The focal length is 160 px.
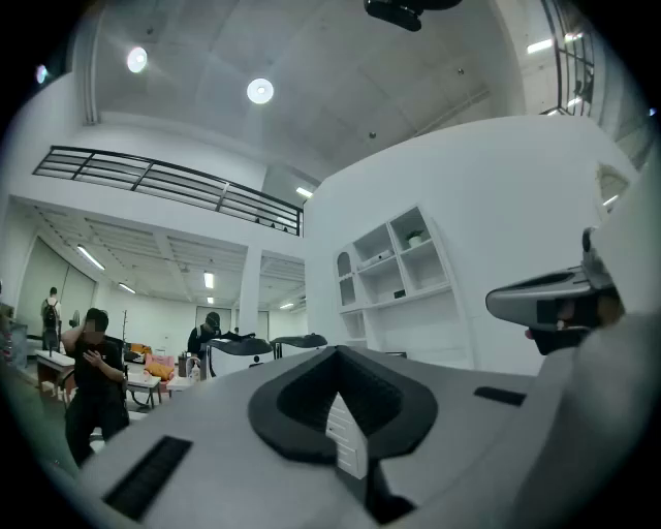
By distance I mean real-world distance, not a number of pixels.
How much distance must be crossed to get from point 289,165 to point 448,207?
359.0 centimetres

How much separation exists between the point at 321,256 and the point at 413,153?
69.87 inches

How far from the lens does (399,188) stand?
145.9 centimetres

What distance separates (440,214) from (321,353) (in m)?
1.426

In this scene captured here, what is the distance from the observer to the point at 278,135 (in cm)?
263.5

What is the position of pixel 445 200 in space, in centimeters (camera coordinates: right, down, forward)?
(93.3, -54.4, 107.5)

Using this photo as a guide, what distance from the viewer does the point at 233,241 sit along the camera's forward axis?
79.02 inches

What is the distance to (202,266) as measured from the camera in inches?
110.06

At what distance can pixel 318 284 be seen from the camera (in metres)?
2.231

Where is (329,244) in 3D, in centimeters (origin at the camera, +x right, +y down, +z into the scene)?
(-4.6, -31.3, 219.8)

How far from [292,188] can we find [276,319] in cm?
473.0

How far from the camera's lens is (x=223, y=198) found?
219.6 centimetres

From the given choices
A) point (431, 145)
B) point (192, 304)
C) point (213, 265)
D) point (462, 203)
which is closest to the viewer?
point (462, 203)

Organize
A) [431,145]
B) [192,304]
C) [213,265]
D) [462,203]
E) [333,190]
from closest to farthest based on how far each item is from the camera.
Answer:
1. [462,203]
2. [431,145]
3. [333,190]
4. [213,265]
5. [192,304]

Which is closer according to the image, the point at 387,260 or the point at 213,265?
the point at 387,260

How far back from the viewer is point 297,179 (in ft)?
12.024

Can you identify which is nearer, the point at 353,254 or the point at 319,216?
the point at 353,254

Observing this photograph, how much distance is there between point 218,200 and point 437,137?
10.387ft

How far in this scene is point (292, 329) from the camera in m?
5.827

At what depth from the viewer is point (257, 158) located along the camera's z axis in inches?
117.30

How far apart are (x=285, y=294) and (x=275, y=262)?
7.674 ft

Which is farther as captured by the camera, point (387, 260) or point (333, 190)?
point (333, 190)

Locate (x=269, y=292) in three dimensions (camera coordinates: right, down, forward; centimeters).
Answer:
(-204.2, 84.9, 471.8)
